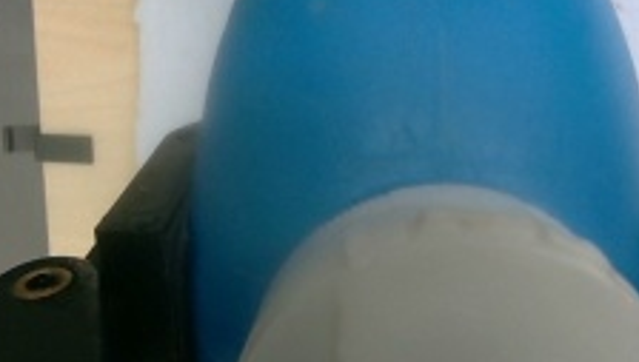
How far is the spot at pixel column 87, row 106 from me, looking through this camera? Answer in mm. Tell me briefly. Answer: Looking through the camera, the spot at pixel column 87, row 106 is about 452 mm away.
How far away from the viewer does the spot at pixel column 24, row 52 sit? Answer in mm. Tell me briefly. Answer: In camera coordinates, the spot at pixel column 24, row 52 has a depth of 1119 mm.
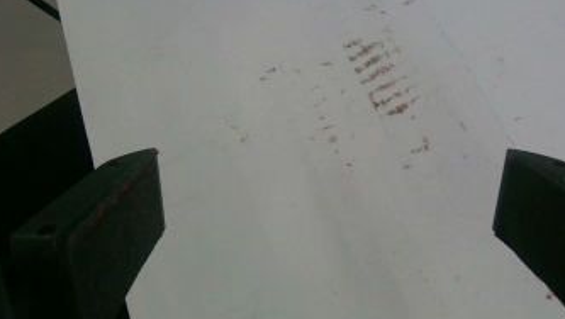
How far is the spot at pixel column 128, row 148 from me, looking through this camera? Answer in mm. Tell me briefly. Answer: Looking through the camera, the spot at pixel column 128, row 148 is about 301 mm away.
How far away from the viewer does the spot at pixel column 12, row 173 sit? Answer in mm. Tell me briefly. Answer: In camera coordinates, the spot at pixel column 12, row 173 has a depth of 409 mm.
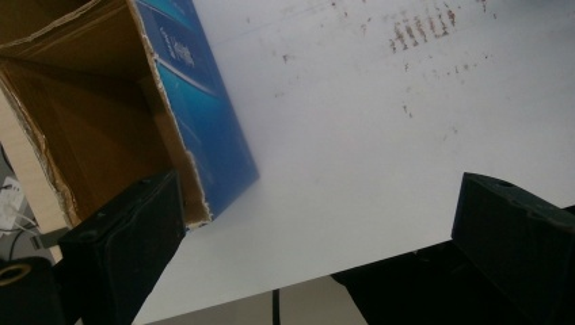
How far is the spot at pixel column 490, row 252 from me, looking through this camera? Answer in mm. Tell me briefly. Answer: Looking through the camera, the spot at pixel column 490, row 252 is about 78 mm away.
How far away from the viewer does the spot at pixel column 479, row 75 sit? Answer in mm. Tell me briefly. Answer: In camera coordinates, the spot at pixel column 479, row 75 has a depth of 316 mm.
